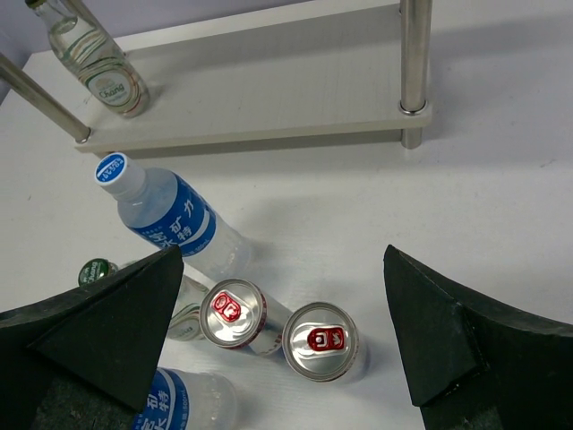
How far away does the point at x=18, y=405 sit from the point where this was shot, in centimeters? 6.8 centimeters
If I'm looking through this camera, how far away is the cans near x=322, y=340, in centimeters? 23.8 centimeters
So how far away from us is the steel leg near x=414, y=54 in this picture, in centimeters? 31.8 centimeters
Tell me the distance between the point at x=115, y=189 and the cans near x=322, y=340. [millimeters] 185 millimeters
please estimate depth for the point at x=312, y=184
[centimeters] 45.1 centimeters
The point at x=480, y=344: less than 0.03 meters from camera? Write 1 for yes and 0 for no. 0
